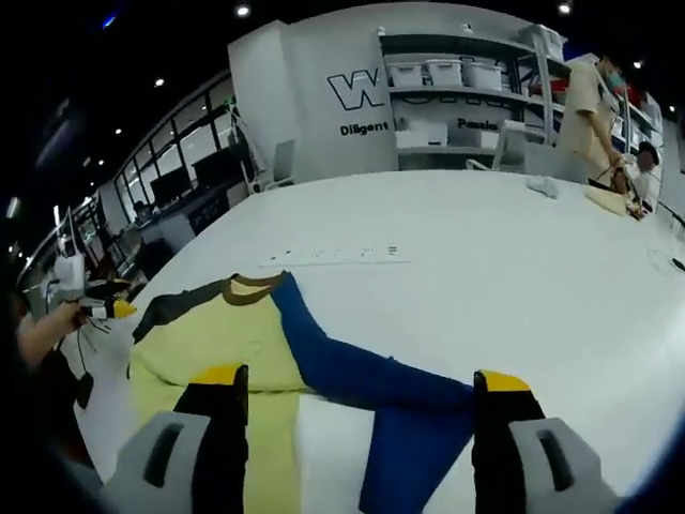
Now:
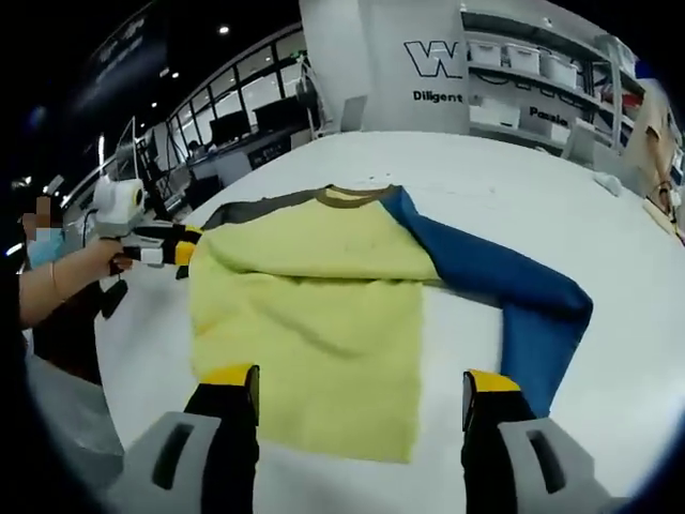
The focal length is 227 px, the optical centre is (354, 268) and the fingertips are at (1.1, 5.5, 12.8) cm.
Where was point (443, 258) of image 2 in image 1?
[310, 369]
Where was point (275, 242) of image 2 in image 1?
[190, 348]
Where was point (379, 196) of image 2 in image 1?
[272, 287]
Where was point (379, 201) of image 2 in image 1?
[270, 295]
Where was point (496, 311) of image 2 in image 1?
[369, 414]
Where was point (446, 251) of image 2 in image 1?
[314, 360]
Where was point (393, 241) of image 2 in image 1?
[276, 345]
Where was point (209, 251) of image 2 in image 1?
[141, 361]
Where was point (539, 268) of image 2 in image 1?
[413, 371]
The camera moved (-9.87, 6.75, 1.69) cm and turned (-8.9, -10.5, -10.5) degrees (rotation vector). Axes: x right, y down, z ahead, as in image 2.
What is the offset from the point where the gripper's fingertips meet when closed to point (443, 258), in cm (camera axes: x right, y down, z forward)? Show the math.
Match in image 1: (310, 369)
Lens distortion: too large to triangulate
Depth by eye ≈ 19.5 cm
Right of the camera ≈ 8.1 cm
Down from the camera ≈ -0.9 cm
From the fingertips = (right, down, depth) - fingertips = (8.1, -0.9, 19.5) - (1.1, 5.5, 12.8) = (7.0, -6.4, 6.7) cm
Would the fingertips close on that exact spot? no
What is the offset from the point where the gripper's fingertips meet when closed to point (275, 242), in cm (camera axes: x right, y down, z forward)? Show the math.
Match in image 1: (190, 348)
Lens distortion: too large to triangulate
Depth by eye ≈ 28.9 cm
Right of the camera ≈ -10.6 cm
Down from the camera ≈ -3.5 cm
From the fingertips = (right, down, depth) - fingertips = (-10.6, -3.5, 28.9) - (1.1, 5.5, 12.8) = (-11.7, -9.0, 16.1) cm
Would the fingertips close on that exact spot? no
